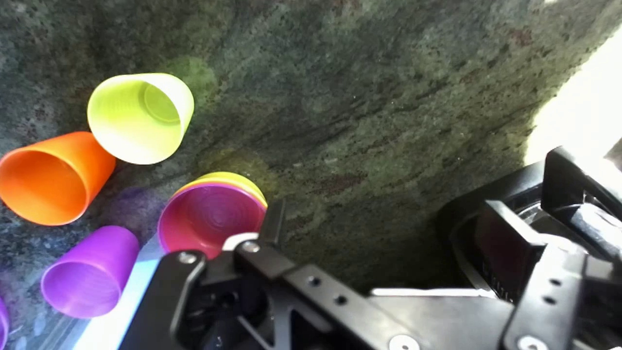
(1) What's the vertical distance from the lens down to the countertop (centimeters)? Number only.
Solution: 38.5
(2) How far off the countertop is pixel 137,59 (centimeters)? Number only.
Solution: 0.0
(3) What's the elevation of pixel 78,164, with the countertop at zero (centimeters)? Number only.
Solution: 7.7
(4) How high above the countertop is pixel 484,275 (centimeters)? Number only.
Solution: 7.0
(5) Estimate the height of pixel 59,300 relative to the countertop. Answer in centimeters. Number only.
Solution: 8.1
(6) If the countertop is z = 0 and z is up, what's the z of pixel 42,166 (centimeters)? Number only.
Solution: 3.9
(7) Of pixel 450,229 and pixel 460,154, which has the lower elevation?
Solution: pixel 460,154
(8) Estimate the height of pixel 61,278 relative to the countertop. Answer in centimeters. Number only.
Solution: 7.3
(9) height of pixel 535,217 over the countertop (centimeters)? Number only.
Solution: 5.3
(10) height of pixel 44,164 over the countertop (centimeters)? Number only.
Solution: 3.6
